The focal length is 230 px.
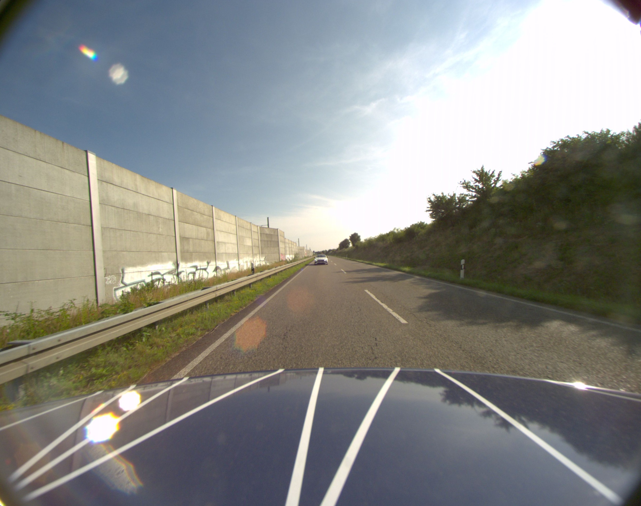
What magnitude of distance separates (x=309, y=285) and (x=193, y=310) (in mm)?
7116

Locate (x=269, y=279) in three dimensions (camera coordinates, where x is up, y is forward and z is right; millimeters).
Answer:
(-1539, 14293, -3328)

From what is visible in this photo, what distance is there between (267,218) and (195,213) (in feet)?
75.9

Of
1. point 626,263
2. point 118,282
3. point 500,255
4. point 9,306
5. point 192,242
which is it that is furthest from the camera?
point 192,242

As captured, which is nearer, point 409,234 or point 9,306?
point 9,306

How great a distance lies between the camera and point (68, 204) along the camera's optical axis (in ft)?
27.3

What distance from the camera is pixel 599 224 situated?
31.0 ft

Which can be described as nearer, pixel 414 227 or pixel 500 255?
pixel 500 255

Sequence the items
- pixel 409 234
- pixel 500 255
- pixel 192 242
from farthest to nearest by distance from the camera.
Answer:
pixel 409 234 → pixel 192 242 → pixel 500 255

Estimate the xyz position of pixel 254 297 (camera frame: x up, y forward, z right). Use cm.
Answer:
(-158, 841, -251)

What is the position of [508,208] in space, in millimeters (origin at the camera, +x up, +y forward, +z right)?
(3215, 15499, 12828)

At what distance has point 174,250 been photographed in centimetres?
1395

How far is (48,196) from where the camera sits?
304 inches

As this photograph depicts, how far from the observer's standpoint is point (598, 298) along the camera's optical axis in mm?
7005

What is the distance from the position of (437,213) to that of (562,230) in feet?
50.8

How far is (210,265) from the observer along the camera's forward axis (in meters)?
18.2

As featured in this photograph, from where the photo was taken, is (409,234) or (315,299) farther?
(409,234)

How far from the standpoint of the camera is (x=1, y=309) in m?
6.45

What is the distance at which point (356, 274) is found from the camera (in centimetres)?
1676

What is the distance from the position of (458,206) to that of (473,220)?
433cm

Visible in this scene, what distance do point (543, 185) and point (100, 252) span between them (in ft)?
75.7

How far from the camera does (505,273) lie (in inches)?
441

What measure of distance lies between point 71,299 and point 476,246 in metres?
21.8
